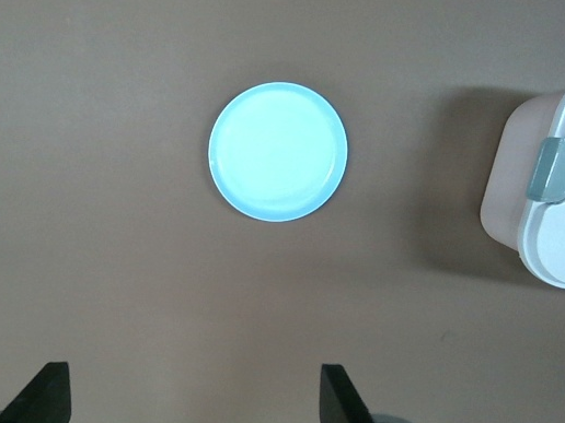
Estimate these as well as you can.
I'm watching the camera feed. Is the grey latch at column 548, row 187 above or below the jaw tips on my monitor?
The grey latch at column 548, row 187 appears above the jaw tips in the frame.

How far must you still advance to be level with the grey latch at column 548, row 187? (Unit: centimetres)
Around 27.1cm forward.

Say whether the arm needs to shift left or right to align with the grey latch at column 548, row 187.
Right, I think.

